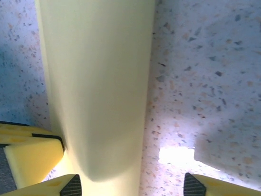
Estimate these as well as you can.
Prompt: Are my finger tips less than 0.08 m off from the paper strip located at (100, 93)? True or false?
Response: True

